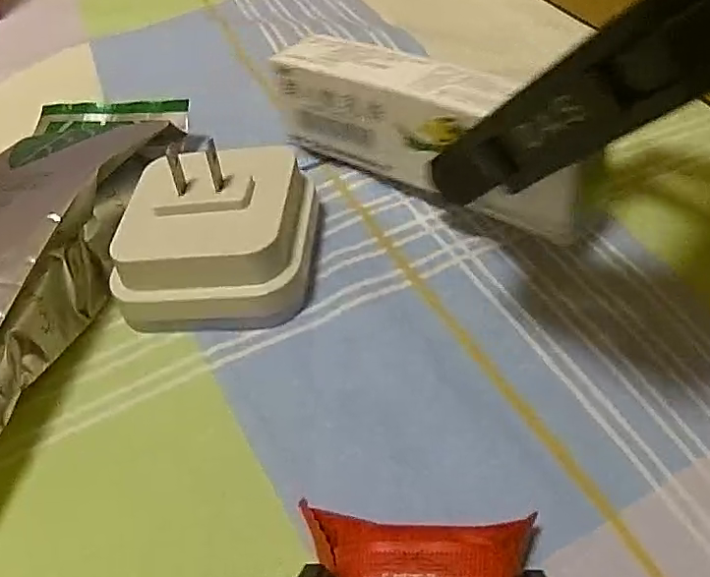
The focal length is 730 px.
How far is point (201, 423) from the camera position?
7.97 inches

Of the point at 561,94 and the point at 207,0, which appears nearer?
the point at 561,94

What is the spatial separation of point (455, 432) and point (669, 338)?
74 mm

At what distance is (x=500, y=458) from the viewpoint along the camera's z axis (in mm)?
186

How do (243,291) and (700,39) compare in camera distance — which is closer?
(700,39)

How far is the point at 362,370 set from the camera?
0.689 feet

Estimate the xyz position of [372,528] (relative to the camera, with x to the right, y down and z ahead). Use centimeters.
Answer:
(0.3, 5.0, 14.8)

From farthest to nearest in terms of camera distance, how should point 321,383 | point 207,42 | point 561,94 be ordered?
point 207,42
point 321,383
point 561,94

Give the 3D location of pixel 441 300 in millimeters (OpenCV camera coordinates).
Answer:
(26, 3, 226)

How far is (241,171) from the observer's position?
0.232 metres

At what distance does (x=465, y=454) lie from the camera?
0.188m

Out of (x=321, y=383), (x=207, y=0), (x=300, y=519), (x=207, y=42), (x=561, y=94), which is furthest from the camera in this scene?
(x=207, y=0)

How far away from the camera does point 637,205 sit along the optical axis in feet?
0.825

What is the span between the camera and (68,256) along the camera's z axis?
217mm

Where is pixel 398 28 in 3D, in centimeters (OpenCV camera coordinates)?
(1.9, -13.1, 35.1)

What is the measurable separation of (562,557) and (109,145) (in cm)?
19.7

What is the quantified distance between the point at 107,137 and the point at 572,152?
0.178m

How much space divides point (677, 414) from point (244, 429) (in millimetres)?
121

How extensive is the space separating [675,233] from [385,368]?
4.56 inches

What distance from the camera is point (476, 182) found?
6.67 inches

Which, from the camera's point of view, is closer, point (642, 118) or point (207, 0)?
point (642, 118)

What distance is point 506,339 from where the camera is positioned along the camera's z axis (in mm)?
213

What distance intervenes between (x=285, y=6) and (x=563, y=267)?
23.5 centimetres
